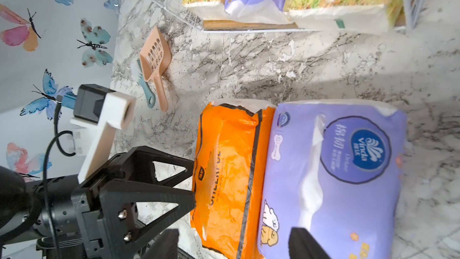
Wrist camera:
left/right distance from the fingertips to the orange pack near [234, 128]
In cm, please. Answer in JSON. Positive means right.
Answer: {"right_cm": 0.4}
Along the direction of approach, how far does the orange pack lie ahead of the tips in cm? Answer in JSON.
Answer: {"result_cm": 11.9}
